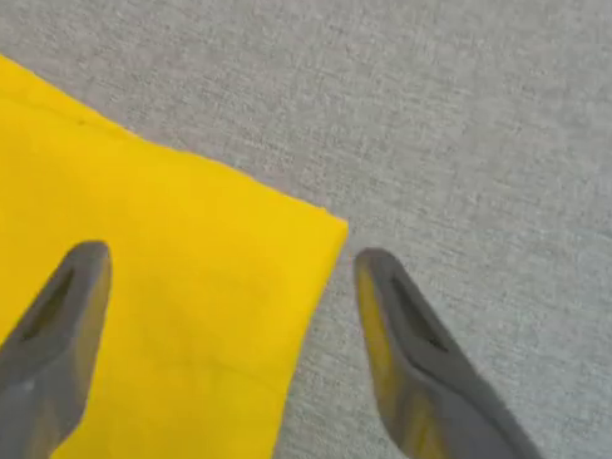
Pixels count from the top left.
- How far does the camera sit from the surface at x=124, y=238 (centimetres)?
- 15.4 centimetres.
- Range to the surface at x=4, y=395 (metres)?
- It's roughly 0.069 metres from the lens.
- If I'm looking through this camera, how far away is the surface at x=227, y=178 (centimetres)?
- The depth is 16.4 centimetres.
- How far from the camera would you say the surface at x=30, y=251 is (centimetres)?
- Somewhere near 14.8 centimetres.
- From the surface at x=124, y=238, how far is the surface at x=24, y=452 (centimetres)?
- Just about 9.1 centimetres.
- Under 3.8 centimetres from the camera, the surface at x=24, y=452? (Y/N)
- N
